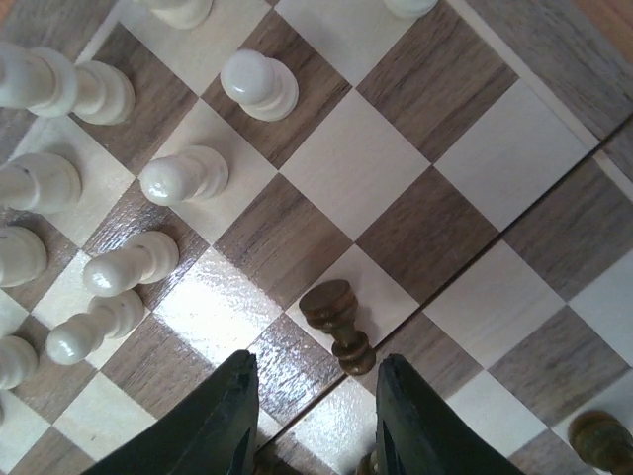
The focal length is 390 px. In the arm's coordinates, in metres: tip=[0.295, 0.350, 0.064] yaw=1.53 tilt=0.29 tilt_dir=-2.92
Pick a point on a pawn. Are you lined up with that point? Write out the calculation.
Pawn: pixel (192, 175)
Going straight down, the gripper lands at: (326, 341)
Offset right in the image ~ -0.030 m
Offset up in the image ~ 0.047 m
Image right, in the arm's axes = (cos(yaw), sin(yaw)) = (cos(1.53), sin(1.53)) = (0.041, 0.999)
Image up, in the arm's axes = (-sin(yaw), cos(yaw)) = (-0.999, 0.041)
Move = offset right * image right + offset up * image up = -0.030 * (0.041, 0.999) + 0.047 * (-0.999, 0.041) = (-0.048, -0.028) m
New position = tip + move = (0.295, 0.350) + (-0.048, -0.028) = (0.247, 0.322) m
Length of the move = sqrt((-0.048)**2 + (-0.028)**2) = 0.056 m
Lined up (within 0.02 m)? 0.056 >= 0.02, so no
